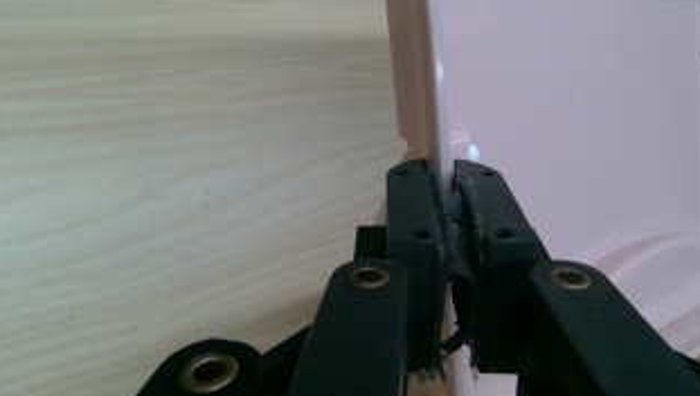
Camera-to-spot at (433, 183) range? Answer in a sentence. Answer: The camera's distance to the spot at (433, 183) comes out to 4.4 inches.
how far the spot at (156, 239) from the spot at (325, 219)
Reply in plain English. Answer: Straight-line distance, the spot at (156, 239) to the spot at (325, 219): 3.3 inches.
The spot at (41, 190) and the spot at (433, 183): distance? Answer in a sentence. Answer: A straight line from the spot at (41, 190) to the spot at (433, 183) would be 7.4 inches long.
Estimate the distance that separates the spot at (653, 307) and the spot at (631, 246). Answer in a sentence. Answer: The distance from the spot at (653, 307) to the spot at (631, 246) is 1.1 inches.
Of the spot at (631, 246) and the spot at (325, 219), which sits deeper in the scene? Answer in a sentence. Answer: Comparing how far the spot at (631, 246) and the spot at (325, 219) are from the camera, the farther is the spot at (325, 219).
